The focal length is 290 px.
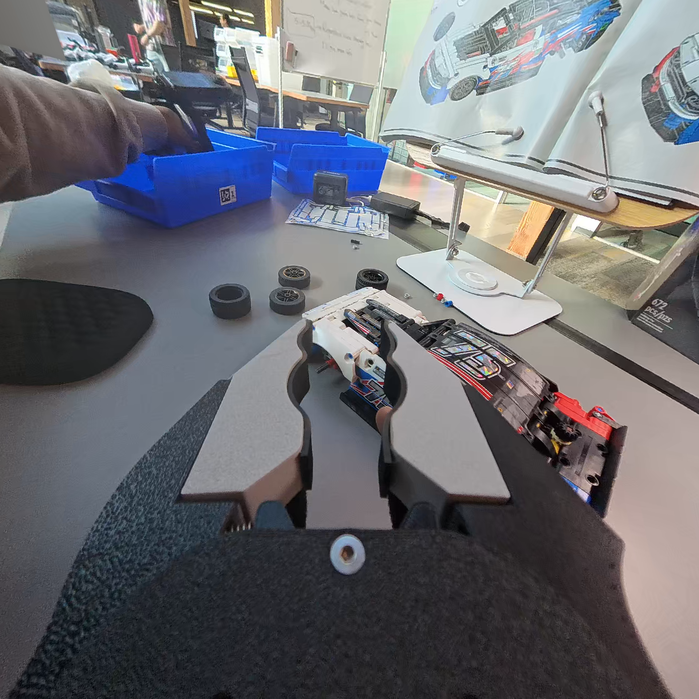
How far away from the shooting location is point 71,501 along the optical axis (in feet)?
0.60

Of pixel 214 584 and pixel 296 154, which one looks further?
pixel 296 154

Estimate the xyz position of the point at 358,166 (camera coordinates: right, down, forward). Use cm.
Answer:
(2.3, -46.6, 74.5)

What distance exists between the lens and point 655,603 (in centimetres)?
17.8

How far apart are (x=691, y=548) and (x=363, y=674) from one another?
1.001ft

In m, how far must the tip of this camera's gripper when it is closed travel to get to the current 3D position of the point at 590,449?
0.19

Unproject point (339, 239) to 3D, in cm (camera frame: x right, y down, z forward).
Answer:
(-1.9, -20.3, 54.0)

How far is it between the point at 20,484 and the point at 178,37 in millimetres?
6796

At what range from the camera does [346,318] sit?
280 mm

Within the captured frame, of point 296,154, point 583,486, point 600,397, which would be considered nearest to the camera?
point 583,486

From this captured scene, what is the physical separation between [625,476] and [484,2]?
51.7 centimetres

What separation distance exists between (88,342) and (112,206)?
1.306 feet

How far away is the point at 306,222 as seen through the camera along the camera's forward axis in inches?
22.55

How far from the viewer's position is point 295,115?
3.17m

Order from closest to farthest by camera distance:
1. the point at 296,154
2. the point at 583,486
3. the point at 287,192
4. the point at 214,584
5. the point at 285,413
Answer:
1. the point at 214,584
2. the point at 285,413
3. the point at 583,486
4. the point at 296,154
5. the point at 287,192

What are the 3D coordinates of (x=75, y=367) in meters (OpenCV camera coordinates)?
(-0.228, 0.015, 0.244)

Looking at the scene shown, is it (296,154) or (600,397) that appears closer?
(600,397)

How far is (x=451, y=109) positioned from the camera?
0.36 meters

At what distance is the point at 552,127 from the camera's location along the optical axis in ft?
0.98

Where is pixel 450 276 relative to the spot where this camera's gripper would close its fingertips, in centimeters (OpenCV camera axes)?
(15.9, -10.0, 30.9)

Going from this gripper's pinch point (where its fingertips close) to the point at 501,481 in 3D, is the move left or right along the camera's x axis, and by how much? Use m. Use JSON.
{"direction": "right", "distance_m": 0.034}

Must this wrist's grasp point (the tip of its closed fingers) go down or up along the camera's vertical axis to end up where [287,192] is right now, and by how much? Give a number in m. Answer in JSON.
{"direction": "up", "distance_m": 0.364}

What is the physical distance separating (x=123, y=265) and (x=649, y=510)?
0.60 metres

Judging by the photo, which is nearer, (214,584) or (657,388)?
(214,584)

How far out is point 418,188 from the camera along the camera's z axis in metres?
3.85

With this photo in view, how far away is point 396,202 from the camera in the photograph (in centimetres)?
65.9

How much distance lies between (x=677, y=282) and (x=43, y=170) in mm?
811
